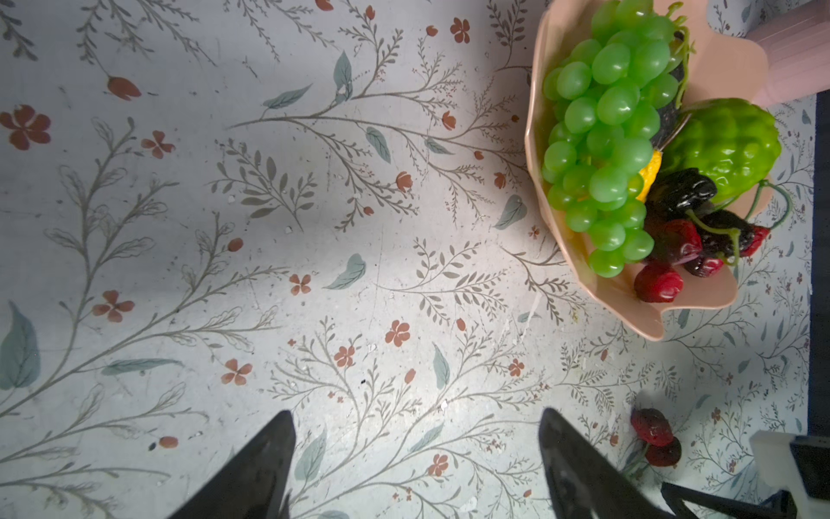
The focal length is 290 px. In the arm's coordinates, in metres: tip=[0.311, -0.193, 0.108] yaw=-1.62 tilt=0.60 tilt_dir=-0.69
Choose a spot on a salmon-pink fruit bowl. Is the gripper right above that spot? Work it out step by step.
Salmon-pink fruit bowl: at (727, 71)
Where the gripper would land: (354, 347)
Offset right in the picture ≈ 0.286 m
Offset up in the picture ≈ 0.192 m
Picture right, in the arm's axes = (cos(yaw), sin(yaw)) = (cos(-1.62), sin(-1.62)) = (-0.049, -0.999)
Picture up, in the arm's axes = (-sin(yaw), cos(yaw)) = (0.999, -0.049)
Move = offset right × picture right + offset up × picture up = 0.286 × (-0.049, -0.999) + 0.192 × (0.999, -0.049) = (0.178, -0.295) m
New position = tip + move = (0.311, -0.193) + (0.178, -0.295) = (0.489, -0.488) m
Distance to move = √(0.178² + (-0.295)²) = 0.345 m
Lined up (within 0.02 m)? 0.345 ≥ 0.02, so no
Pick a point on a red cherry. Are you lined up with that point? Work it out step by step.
Red cherry: at (658, 283)
Where the gripper would land: (354, 347)
Offset right in the picture ≈ 0.191 m
Offset up in the picture ≈ 0.035 m
Picture right, in the arm's axes = (cos(yaw), sin(yaw)) = (cos(-1.62), sin(-1.62)) = (-0.049, -0.999)
Picture up, in the arm's axes = (-sin(yaw), cos(yaw)) = (0.999, -0.049)
Move = offset right × picture right + offset up × picture up = 0.191 × (-0.049, -0.999) + 0.035 × (0.999, -0.049) = (0.026, -0.193) m
New position = tip + move = (0.311, -0.193) + (0.026, -0.193) = (0.337, -0.386) m
Distance to move = √(0.026² + (-0.193)²) = 0.195 m
Lined up (within 0.02 m)? 0.195 ≥ 0.02, so no
